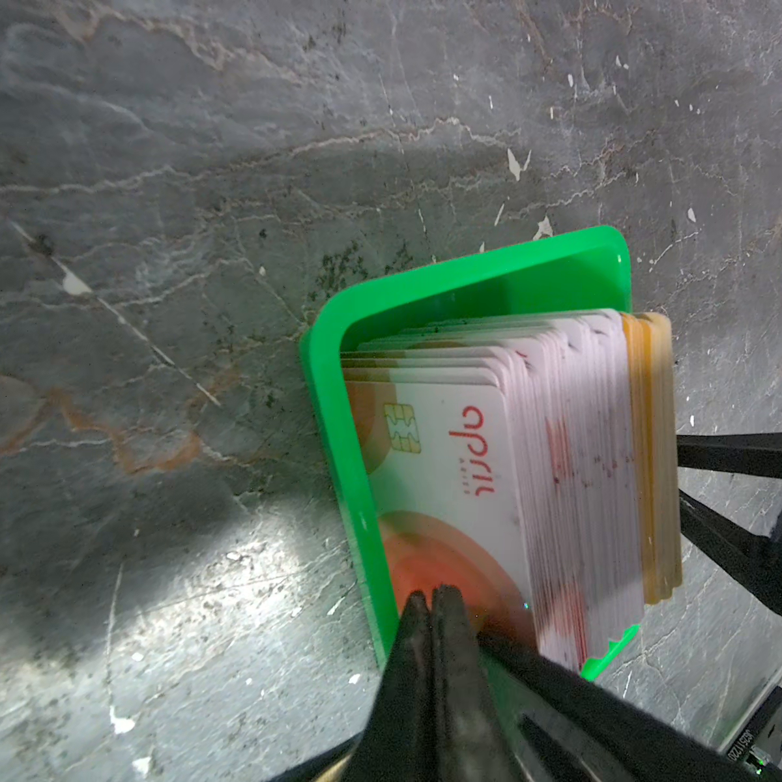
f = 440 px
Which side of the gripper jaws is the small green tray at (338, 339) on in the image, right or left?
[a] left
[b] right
[a] left
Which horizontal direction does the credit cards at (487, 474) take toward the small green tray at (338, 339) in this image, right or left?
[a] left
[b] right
[a] left
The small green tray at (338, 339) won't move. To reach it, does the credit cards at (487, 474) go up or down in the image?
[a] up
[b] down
[a] up
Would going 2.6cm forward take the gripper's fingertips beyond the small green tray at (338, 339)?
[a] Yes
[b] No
[a] Yes
